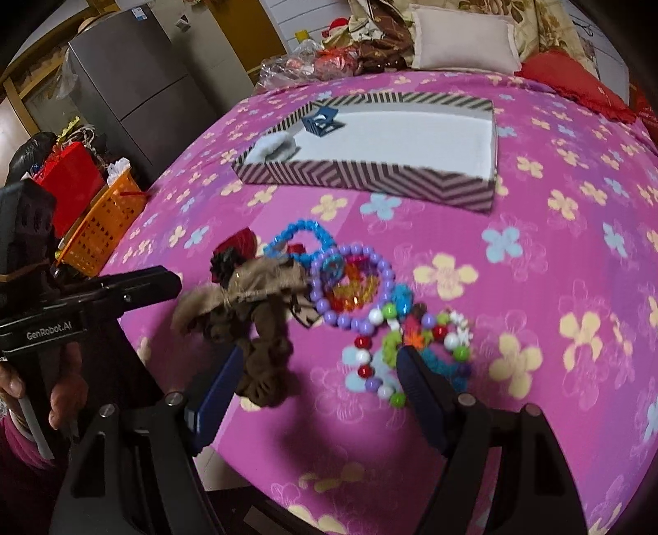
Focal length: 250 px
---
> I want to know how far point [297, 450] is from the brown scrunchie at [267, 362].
My estimate is 0.061 m.
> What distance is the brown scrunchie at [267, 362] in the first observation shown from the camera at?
About 0.155 m from the camera.
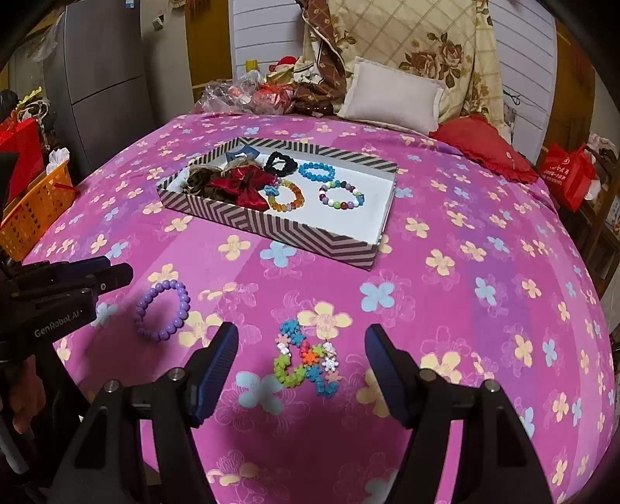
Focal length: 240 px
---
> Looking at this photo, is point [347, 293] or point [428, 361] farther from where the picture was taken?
The more distant is point [347, 293].
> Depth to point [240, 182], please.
Point [240, 182] sits about 0.311 m away.
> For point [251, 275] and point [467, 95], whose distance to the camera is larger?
Point [467, 95], I'd say.
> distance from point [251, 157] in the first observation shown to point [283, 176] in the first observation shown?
0.070 m
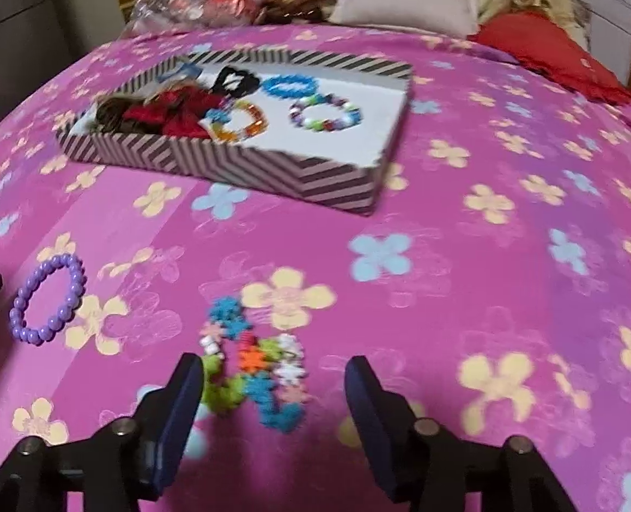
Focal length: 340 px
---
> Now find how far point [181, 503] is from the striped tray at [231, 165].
Best guess: 0.200 m.
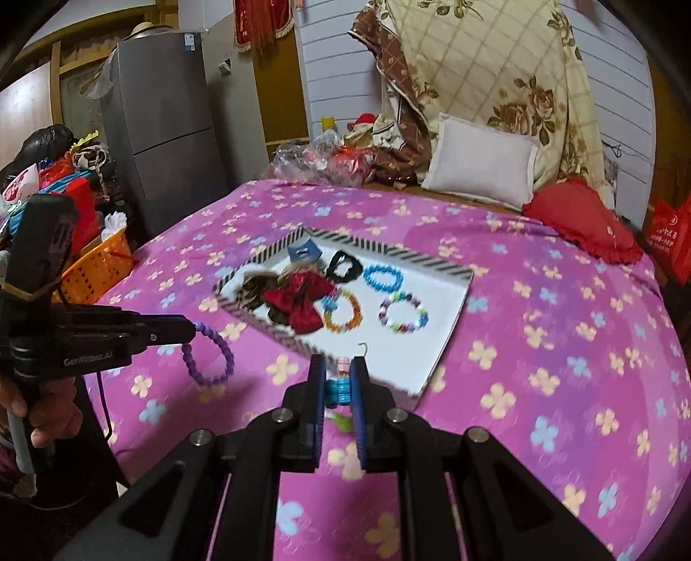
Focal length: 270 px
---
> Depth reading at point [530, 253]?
Roughly 0.432 m.
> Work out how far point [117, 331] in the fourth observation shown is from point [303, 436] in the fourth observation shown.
Somewhere around 0.134 m.
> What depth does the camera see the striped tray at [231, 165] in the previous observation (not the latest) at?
The striped tray at [231, 165] in the previous observation (not the latest) sits about 0.215 m away.
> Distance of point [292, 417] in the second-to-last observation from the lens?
Roughly 0.127 m from the viewpoint.
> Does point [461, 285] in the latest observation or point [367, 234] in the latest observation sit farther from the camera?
I think point [367, 234] in the latest observation.
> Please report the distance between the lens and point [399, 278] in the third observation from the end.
Looks like 0.237 m.
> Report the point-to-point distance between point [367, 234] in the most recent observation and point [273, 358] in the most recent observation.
The distance is about 0.320 m.
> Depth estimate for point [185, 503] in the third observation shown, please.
Roughly 0.103 m from the viewpoint.
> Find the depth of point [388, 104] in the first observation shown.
Approximately 0.327 m.
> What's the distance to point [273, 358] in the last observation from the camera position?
It's roughly 0.312 m from the lens.
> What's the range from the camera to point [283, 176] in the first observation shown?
I'd say 0.284 m.
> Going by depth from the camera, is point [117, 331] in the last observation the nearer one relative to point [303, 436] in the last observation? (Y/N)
N
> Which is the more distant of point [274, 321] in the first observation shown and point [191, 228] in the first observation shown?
It's point [191, 228] in the first observation shown.
